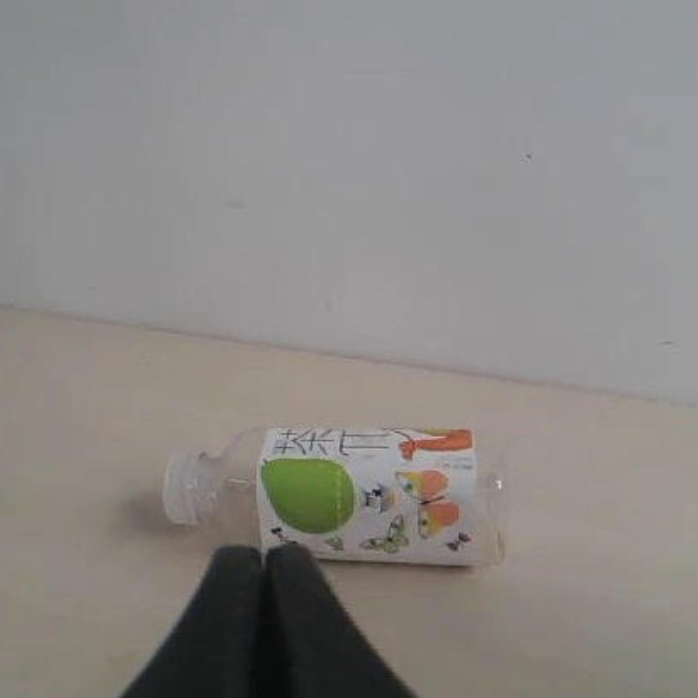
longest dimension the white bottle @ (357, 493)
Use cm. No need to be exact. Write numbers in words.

eighteen centimetres

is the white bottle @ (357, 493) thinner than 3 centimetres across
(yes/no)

no

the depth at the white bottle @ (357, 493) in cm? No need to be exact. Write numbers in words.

forty-two centimetres

